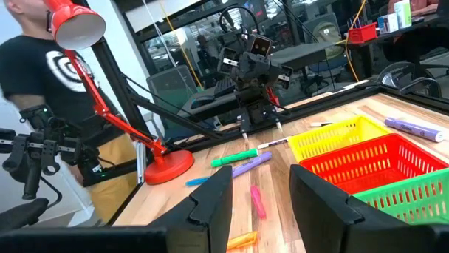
Question: After a 90-degree counterclockwise rotation of the image, is the purple marker near (x=430, y=134) positioned below or above the orange marker near (x=245, y=240)?
Answer: above

Question: Suppose the purple marker near (x=430, y=134) leans over sideways onto the orange marker near (x=245, y=240). Which side of the purple marker near (x=430, y=134) should be propped, right or left, camera's view?
Answer: left

Question: Reading the photo row by row from the bottom, which of the orange marker near (x=245, y=240) or the purple marker near (x=430, y=134) would you reach first?
Answer: the orange marker

